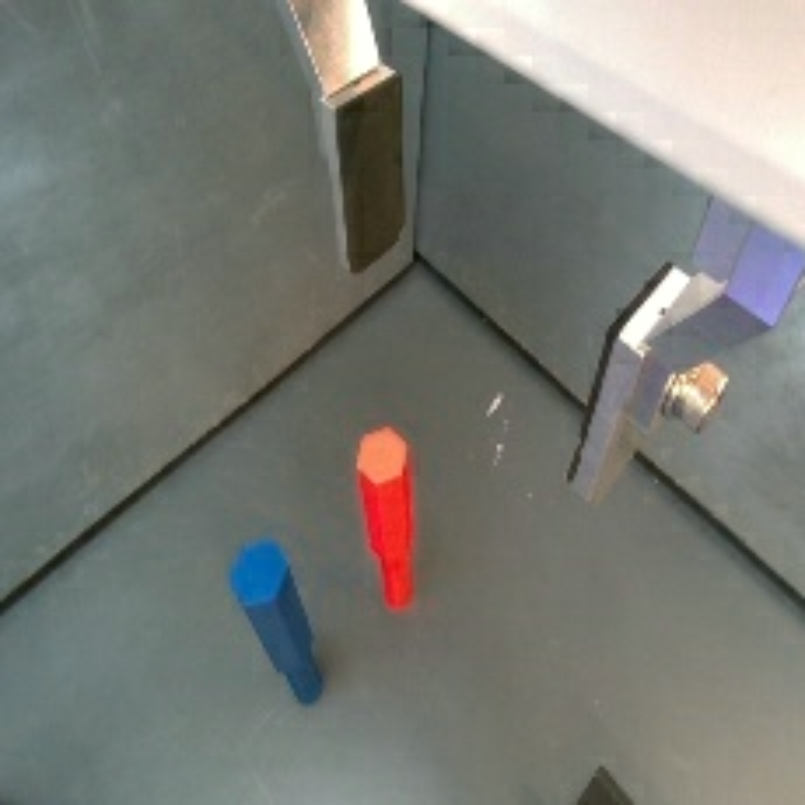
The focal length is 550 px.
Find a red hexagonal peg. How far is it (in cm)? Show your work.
Location: (383, 460)
Edges: (365, 518), (411, 518)
Size in pixels = 411 − 365 = 46 px
True size ≈ 2.1 cm
Depth = focal length × true size ÷ size in pixels = 550 × 2.1 ÷ 46 = 25.1 cm
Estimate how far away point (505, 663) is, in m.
0.29
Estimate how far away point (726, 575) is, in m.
0.32
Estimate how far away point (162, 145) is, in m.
0.34
